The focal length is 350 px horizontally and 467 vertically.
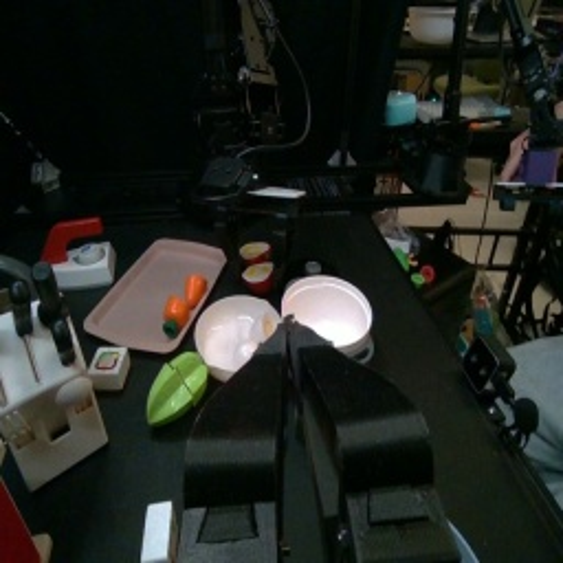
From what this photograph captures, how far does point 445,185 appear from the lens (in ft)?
2.403

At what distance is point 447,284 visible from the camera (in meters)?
0.815

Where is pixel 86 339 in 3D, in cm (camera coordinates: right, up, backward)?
(-26.4, -5.7, -46.3)

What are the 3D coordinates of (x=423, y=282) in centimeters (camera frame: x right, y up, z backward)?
(33.0, 0.2, -80.6)

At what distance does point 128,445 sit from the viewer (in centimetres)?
36.0

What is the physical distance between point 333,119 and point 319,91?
0.205 ft

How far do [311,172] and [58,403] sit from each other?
2.196 feet

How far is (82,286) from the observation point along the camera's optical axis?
1.758 feet

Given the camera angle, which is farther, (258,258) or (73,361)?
(258,258)

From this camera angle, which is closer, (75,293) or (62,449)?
(62,449)

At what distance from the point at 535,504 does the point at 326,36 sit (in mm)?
741

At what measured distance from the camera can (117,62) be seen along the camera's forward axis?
2.430ft

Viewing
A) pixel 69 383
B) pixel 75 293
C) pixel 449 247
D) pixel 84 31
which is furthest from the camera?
pixel 449 247

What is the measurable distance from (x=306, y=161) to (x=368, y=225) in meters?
0.269

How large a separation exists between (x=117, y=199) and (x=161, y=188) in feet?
0.307

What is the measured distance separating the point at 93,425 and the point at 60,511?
60mm

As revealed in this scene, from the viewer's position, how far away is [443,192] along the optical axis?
28.96 inches

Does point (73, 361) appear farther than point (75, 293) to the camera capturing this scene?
No

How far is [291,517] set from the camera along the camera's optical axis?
0.315 m

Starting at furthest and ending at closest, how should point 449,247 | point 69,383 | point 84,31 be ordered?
point 449,247 → point 84,31 → point 69,383

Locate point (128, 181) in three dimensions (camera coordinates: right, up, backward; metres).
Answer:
(-0.356, 0.178, -0.794)

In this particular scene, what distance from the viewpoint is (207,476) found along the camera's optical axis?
7.0cm

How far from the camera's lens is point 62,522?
12.13 inches
